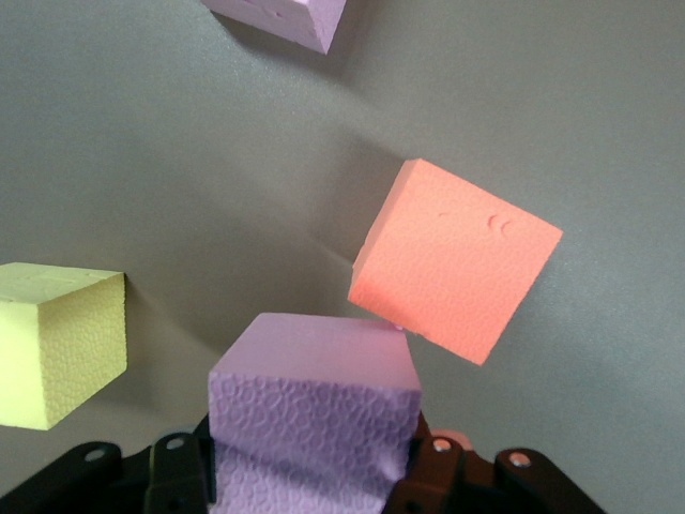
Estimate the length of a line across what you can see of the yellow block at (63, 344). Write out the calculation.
Actual size ≈ 7.9 cm
Opposite edges: (63, 267), (63, 418)
Apparent size = 418 - 267 = 151 px
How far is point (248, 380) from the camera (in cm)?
12.0
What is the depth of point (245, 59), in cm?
20.2
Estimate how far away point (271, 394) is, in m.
0.121
